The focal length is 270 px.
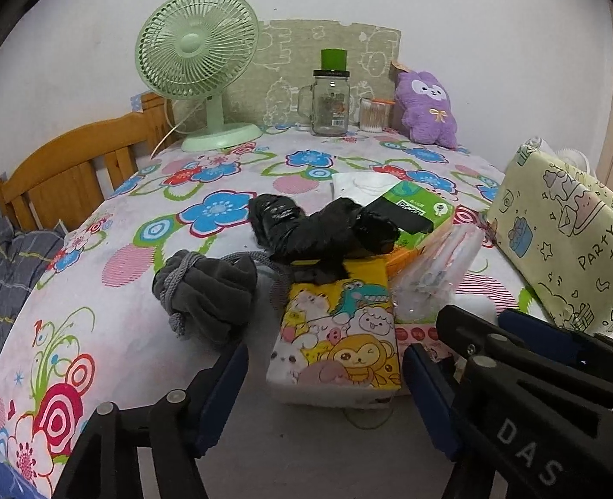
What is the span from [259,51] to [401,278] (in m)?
0.62

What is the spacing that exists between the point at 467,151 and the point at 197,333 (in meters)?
0.63

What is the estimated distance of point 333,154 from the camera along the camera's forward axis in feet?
1.30

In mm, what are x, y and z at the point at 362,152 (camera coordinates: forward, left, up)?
(414, -89, 162)

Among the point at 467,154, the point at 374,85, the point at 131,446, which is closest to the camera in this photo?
the point at 131,446

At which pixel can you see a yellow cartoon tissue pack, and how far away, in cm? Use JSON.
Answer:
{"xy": [338, 340], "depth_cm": 10.1}

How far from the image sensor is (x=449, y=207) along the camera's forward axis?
164 millimetres

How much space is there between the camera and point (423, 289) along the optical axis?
15.0 centimetres

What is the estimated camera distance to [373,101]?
499 millimetres

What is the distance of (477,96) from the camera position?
55.0 centimetres

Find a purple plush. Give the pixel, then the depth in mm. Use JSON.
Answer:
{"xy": [427, 109], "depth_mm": 476}

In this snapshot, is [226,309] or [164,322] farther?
[164,322]

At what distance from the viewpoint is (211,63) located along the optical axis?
0.33 m

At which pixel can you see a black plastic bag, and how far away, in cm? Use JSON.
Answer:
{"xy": [321, 230], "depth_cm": 13.7}

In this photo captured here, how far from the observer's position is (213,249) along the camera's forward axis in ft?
0.67

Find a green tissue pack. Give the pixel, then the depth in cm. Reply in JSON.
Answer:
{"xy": [416, 208], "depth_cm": 17.4}

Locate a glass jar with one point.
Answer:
(331, 102)

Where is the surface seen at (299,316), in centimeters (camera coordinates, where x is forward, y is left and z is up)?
(11.4, 0.3, -2.9)

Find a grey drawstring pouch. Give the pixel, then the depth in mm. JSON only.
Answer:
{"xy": [209, 294], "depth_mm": 126}

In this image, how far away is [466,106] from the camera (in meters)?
0.57

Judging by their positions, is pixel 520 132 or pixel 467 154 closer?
pixel 467 154

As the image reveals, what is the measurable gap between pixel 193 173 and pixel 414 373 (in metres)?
0.37

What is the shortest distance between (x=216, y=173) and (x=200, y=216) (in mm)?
125
